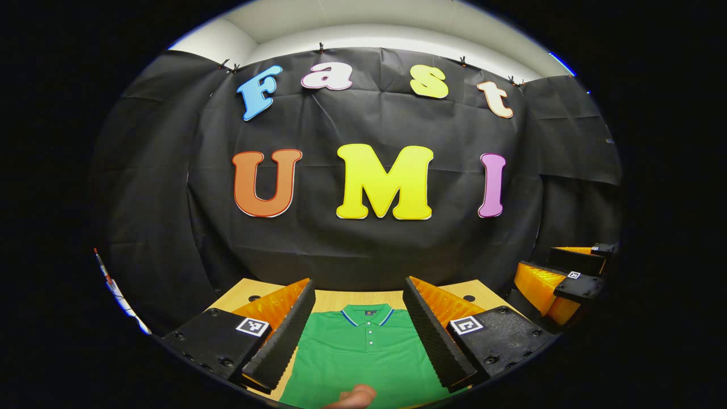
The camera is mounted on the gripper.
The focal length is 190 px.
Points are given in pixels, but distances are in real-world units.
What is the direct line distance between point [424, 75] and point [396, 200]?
Looks like 692 millimetres.
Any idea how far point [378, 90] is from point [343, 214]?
Estimated: 581 millimetres.
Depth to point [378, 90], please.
Estimated at 604 millimetres.
